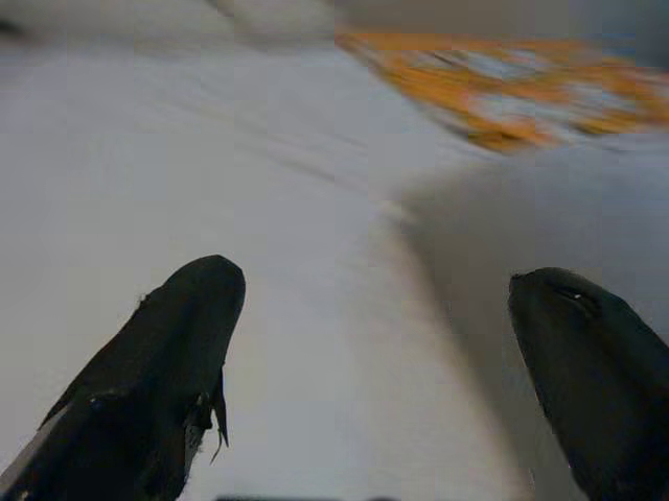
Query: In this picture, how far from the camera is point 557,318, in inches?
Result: 3.2 in
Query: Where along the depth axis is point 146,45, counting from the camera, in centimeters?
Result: 83.5 cm
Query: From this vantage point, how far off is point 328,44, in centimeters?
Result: 92.3 cm
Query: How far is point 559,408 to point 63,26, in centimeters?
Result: 104.2 cm
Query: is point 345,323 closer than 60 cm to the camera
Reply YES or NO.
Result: YES
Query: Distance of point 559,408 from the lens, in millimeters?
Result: 80 mm
